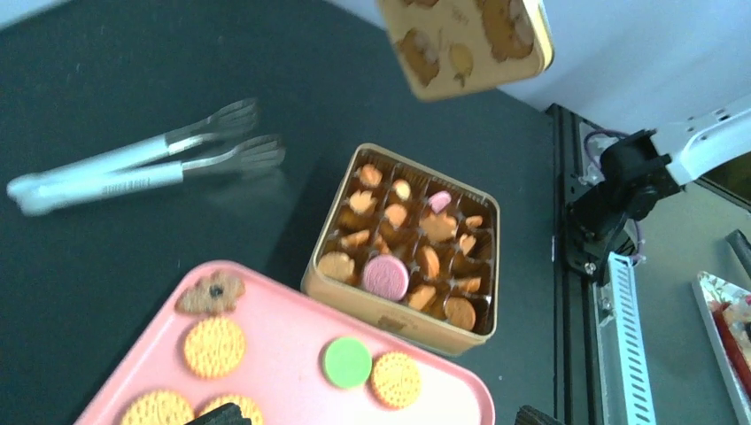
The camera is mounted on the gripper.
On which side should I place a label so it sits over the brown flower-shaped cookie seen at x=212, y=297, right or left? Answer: left
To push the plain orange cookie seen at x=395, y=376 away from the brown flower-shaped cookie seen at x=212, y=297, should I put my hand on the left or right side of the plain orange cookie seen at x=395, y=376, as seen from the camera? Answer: left
